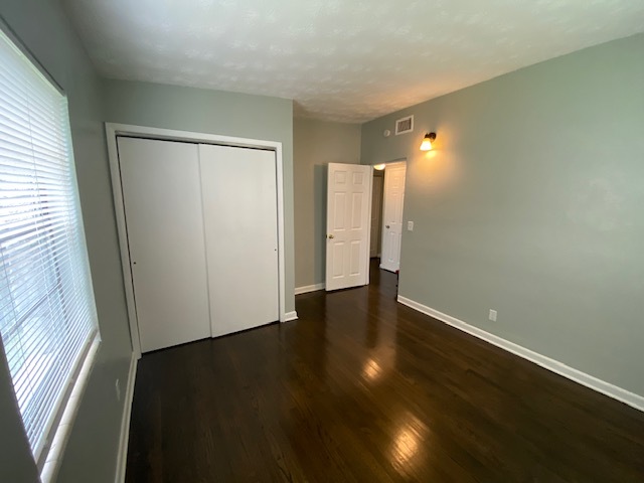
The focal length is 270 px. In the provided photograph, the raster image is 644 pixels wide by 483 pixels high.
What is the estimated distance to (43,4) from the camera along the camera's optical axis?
1.13 m

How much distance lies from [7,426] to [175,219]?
2.18m

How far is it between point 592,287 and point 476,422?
1370 millimetres

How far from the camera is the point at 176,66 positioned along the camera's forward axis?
209 cm

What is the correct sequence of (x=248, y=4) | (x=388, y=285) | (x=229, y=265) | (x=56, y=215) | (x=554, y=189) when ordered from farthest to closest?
(x=388, y=285) > (x=229, y=265) > (x=554, y=189) > (x=248, y=4) > (x=56, y=215)

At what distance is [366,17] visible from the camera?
1.56 metres

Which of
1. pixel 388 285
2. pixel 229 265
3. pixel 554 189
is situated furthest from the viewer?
pixel 388 285

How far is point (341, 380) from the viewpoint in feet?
7.10

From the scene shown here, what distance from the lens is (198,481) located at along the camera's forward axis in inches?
55.4

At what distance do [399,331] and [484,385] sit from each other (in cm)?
95

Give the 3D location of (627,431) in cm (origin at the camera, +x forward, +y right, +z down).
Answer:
(171, 193, 120)

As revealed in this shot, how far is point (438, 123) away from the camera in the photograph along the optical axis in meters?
2.99

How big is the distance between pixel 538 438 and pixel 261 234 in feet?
8.82

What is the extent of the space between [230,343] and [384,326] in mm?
1667

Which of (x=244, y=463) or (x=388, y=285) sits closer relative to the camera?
(x=244, y=463)

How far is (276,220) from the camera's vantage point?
3.00m

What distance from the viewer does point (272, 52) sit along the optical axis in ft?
6.32

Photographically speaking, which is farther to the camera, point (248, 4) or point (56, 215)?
point (248, 4)

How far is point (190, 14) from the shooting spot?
4.99ft

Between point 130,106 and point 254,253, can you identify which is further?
point 254,253

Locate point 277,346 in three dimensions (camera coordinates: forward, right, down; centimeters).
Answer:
(267, -44, 103)

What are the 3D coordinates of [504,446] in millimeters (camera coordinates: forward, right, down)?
(1604, 1079, 1210)

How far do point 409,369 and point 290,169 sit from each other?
2.26 meters
